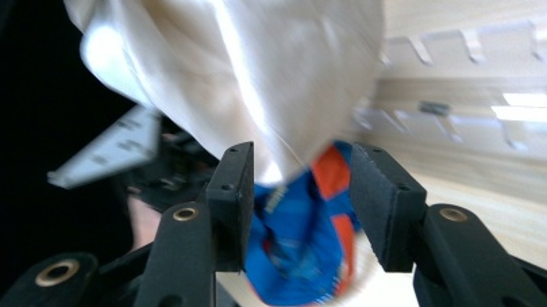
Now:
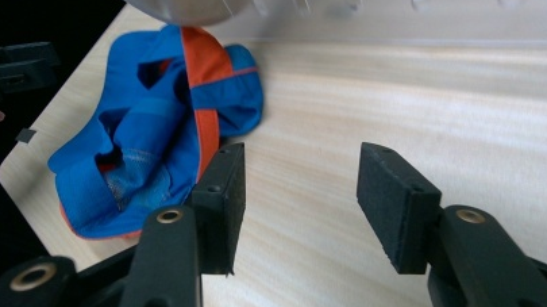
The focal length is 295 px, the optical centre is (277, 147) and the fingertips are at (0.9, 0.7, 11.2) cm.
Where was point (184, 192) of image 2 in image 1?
[331, 271]
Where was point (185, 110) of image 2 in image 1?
[316, 203]
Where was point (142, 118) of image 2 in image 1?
[287, 215]
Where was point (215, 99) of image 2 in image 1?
[343, 205]
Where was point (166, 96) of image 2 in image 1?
[303, 198]
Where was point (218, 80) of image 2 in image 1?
[343, 189]
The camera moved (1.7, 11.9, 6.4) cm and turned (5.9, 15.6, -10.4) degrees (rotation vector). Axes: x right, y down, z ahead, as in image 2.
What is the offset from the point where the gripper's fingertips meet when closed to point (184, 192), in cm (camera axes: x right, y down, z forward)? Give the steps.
Match in image 1: (331, 271)
Lens distortion: small
With the camera's turn undone = (331, 271) rotated by (-5.9, -15.6, 10.4) degrees = (224, 309)
Shift in y = 309 - 192 = 117 px
Pixels from centre = 309 - 147 = 162 px
Depth = (focal length · move down - pixels from centre · move ahead) / shift = (295 · 11.9 - 162 · 6.4) / 117 = (3510.5 - 1036.8) / 117 = 2473.7 / 117 = 21.1 cm
Right of the camera = (x - centre x) · depth / focal length = (184 - 277) · 21.1 / 295 = -6.7 cm
Down from the camera = (y - centre y) · depth / focal length = (192 - 147) · 21.1 / 295 = 3.2 cm
Offset = (right, down, depth) - fingertips = (-6.7, 3.2, 21.1) - (0.9, 0.7, 11.2) = (-7.6, 2.5, 9.9) cm
Between the fingers? no
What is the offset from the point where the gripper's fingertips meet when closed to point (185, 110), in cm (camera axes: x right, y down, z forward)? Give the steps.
Match in image 1: (316, 203)
Lens distortion: small
With the camera's turn undone = (316, 203) rotated by (-5.9, -15.6, 10.4) degrees = (222, 235)
Shift in y = 235 - 110 = 125 px
Pixels from centre = 235 - 147 = 88 px
Depth = (focal length · move down - pixels from centre · move ahead) / shift = (295 · 11.9 - 88 · 6.4) / 125 = (3510.5 - 563.2) / 125 = 2947.3 / 125 = 23.6 cm
Right of the camera = (x - centre x) · depth / focal length = (185 - 277) · 23.6 / 295 = -7.4 cm
Down from the camera = (y - centre y) · depth / focal length = (110 - 147) · 23.6 / 295 = -3.0 cm
Offset = (right, down, depth) - fingertips = (-7.4, -3.0, 23.6) - (0.9, 0.7, 11.2) = (-8.3, -3.7, 12.4) cm
Between the fingers? no
